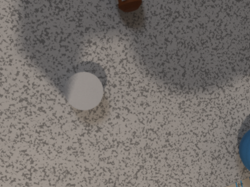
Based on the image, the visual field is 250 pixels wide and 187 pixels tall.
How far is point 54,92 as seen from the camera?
17.6cm

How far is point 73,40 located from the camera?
178 mm

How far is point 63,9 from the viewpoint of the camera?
6.96 inches

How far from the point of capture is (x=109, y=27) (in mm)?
184

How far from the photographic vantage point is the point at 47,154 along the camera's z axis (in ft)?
0.575

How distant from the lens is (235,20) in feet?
0.678

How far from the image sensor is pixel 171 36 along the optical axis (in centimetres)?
19.4

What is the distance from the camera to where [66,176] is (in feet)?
0.585

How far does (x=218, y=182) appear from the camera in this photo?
206 millimetres
